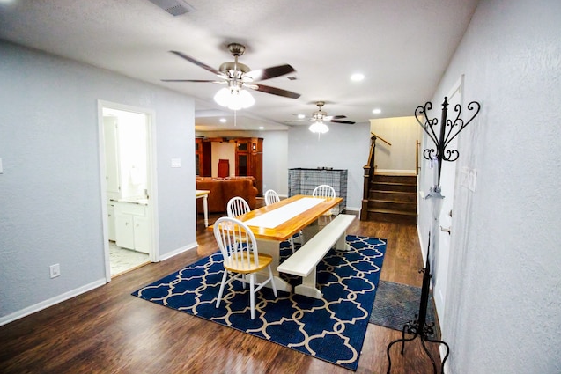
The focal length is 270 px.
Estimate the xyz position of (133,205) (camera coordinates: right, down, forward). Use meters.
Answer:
(-2.10, 0.26, 3.90)

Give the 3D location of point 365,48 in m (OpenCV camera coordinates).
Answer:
(0.70, -1.15, 2.27)

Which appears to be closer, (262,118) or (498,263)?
(498,263)

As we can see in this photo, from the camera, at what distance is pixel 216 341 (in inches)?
83.4

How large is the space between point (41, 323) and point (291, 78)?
3.31 meters

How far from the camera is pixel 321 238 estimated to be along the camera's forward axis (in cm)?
333

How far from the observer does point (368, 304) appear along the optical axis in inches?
104

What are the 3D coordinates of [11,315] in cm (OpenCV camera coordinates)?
(-230, 110, 233)

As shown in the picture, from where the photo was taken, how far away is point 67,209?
269 cm

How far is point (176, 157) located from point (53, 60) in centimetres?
169

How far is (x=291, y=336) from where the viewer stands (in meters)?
2.16

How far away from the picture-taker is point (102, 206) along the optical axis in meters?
3.00

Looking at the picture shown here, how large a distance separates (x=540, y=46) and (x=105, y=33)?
99.6 inches

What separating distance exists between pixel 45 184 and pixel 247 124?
230 inches

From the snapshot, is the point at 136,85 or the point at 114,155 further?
the point at 114,155

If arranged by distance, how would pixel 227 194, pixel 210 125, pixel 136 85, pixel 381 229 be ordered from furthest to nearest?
pixel 210 125
pixel 227 194
pixel 381 229
pixel 136 85

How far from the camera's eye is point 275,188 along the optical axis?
9.62 meters

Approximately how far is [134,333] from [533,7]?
2986mm

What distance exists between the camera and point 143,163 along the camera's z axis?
4176 mm

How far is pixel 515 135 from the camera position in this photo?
100 centimetres

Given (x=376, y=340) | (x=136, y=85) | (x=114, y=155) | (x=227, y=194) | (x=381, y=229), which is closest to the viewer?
(x=376, y=340)

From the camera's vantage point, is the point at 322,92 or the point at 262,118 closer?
the point at 322,92

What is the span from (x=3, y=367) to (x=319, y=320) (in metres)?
2.26
